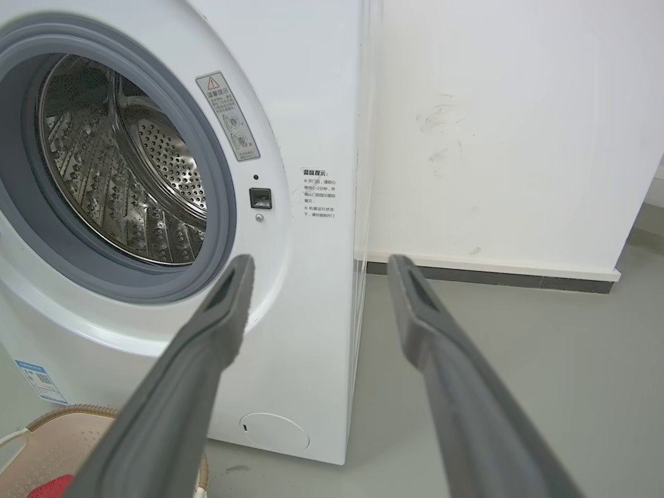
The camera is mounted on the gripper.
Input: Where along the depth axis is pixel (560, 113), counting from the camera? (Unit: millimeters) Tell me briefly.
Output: 766 mm from the camera.
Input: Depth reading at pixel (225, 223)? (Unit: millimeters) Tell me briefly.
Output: Approximately 372 mm.
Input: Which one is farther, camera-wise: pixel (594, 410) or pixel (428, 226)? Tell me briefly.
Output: Probably pixel (428, 226).
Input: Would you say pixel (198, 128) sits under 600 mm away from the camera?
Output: yes
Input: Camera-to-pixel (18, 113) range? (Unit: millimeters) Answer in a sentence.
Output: It's roughly 402 mm from the lens.
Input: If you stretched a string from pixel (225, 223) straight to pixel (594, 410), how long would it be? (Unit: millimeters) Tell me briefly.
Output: About 767 mm, straight-line.
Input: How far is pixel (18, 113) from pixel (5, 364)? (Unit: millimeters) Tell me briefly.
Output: Best guess: 673 mm.
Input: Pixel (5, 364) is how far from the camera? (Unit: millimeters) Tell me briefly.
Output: 742 mm from the camera.
